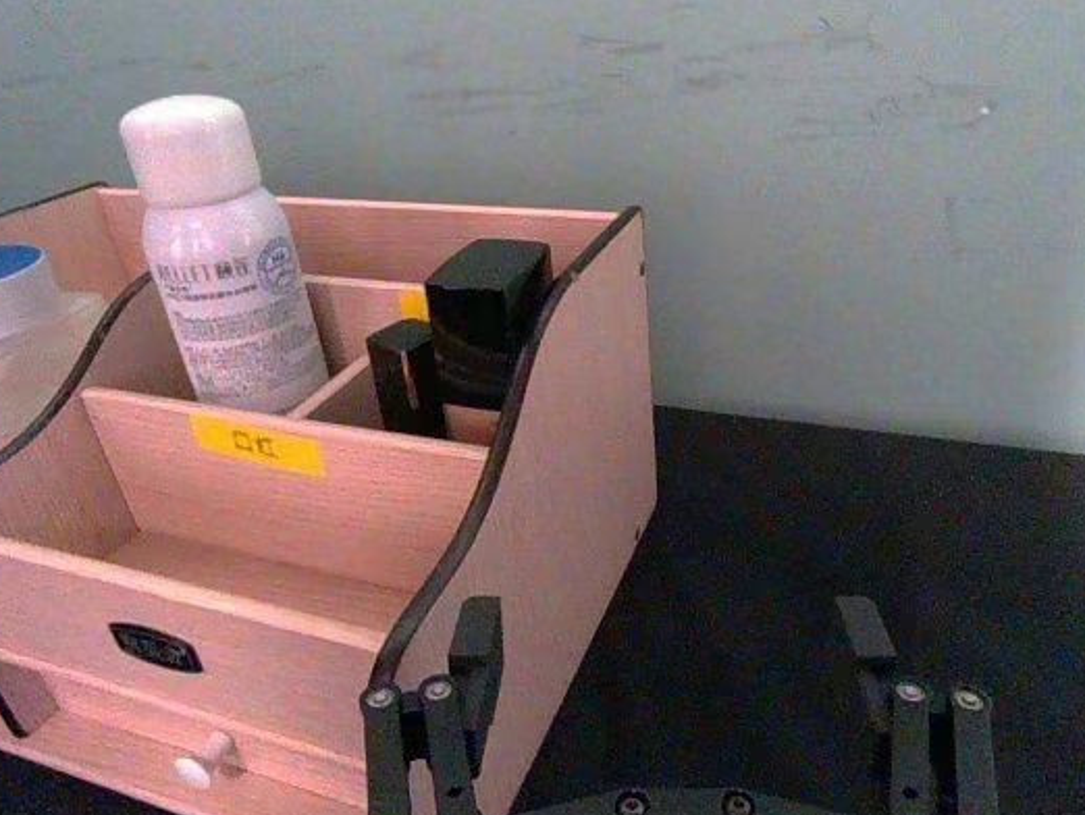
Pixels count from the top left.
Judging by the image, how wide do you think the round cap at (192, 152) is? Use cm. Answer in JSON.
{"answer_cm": 3.6}
